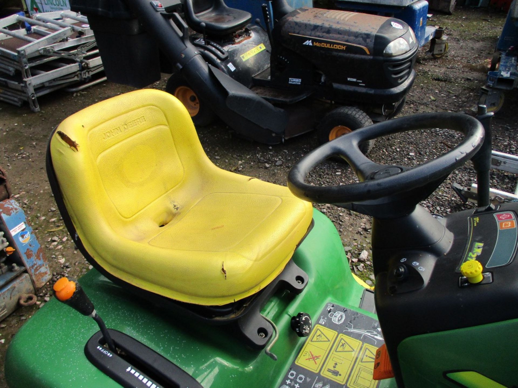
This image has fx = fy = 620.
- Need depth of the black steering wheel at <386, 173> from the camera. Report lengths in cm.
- 110.2 centimeters or so.
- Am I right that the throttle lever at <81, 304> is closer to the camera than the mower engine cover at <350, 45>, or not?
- yep
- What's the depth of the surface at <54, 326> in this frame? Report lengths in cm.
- 129.7 centimeters or so.
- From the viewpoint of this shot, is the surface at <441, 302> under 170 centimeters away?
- yep
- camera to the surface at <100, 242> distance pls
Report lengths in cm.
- That's 128.6 centimeters.
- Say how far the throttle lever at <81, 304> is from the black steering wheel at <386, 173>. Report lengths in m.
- Roughly 0.607 meters in a straight line.
